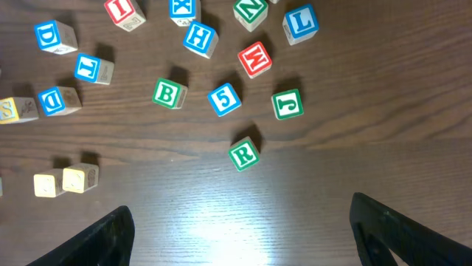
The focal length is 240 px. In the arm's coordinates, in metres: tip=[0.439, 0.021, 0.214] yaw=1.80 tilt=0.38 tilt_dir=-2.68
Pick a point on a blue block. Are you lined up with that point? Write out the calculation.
Blue block: pixel (223, 98)
Where the gripper would land: (248, 151)
Gap right in the picture ≈ -0.030 m
Gap up in the picture ≈ 0.064 m
Picture right, in the arm's axes = (cos(yaw), sin(yaw)) = (cos(1.80), sin(1.80)) = (-0.227, 0.974)
Picture up, in the arm's axes = (-sin(yaw), cos(yaw)) = (-0.974, -0.227)
Move = gap right × picture right + gap up × picture up = -0.030 × (-0.227, 0.974) + 0.064 × (-0.974, -0.227) = (-0.056, -0.044) m
Target = tip + move = (0.439, 0.021) + (-0.056, -0.044) = (0.383, -0.023) m
Length of the move = √((-0.056)² + (-0.044)²) = 0.071 m
Lined up (within 0.02 m)? 0.071 ≥ 0.02, so no
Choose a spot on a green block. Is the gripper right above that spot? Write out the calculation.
Green block: pixel (243, 152)
Where the gripper would land: (248, 151)
Gap right in the picture ≈ -0.006 m
Gap up in the picture ≈ -0.001 m
Picture right, in the arm's axes = (cos(yaw), sin(yaw)) = (cos(1.80), sin(1.80)) = (-0.227, 0.974)
Picture up, in the arm's axes = (-sin(yaw), cos(yaw)) = (-0.974, -0.227)
Move = gap right × picture right + gap up × picture up = -0.006 × (-0.227, 0.974) + (-0.001) × (-0.974, -0.227) = (0.002, -0.006) m
Target = tip + move = (0.439, 0.021) + (0.002, -0.006) = (0.441, 0.015) m
Length of the move = √(0.002² + (-0.006)²) = 0.006 m
Lined up (within 0.02 m)? 0.006 < 0.02, so yes
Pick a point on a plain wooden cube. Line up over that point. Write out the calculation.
Plain wooden cube: pixel (81, 174)
Where the gripper would land: (248, 151)
Gap right in the picture ≈ -0.218 m
Gap up in the picture ≈ -0.033 m
Picture right, in the arm's axes = (cos(yaw), sin(yaw)) = (cos(1.80), sin(1.80)) = (-0.227, 0.974)
Picture up, in the arm's axes = (-sin(yaw), cos(yaw)) = (-0.974, -0.227)
Move = gap right × picture right + gap up × picture up = -0.218 × (-0.227, 0.974) + (-0.033) × (-0.974, -0.227) = (0.082, -0.205) m
Target = tip + move = (0.439, 0.021) + (0.082, -0.205) = (0.521, -0.184) m
Length of the move = √(0.082² + (-0.205)²) = 0.221 m
Lined up to begin with (within 0.02 m)? 0.221 ≥ 0.02, so no
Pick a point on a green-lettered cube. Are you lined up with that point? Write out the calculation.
Green-lettered cube: pixel (171, 91)
Where the gripper would land: (248, 151)
Gap right in the picture ≈ -0.093 m
Gap up in the picture ≈ 0.072 m
Picture right, in the arm's axes = (cos(yaw), sin(yaw)) = (cos(1.80), sin(1.80)) = (-0.227, 0.974)
Picture up, in the arm's axes = (-sin(yaw), cos(yaw)) = (-0.974, -0.227)
Move = gap right × picture right + gap up × picture up = -0.093 × (-0.227, 0.974) + 0.072 × (-0.974, -0.227) = (-0.049, -0.107) m
Target = tip + move = (0.439, 0.021) + (-0.049, -0.107) = (0.390, -0.086) m
Length of the move = √((-0.049)² + (-0.107)²) = 0.118 m
Lined up (within 0.02 m)? 0.118 ≥ 0.02, so no
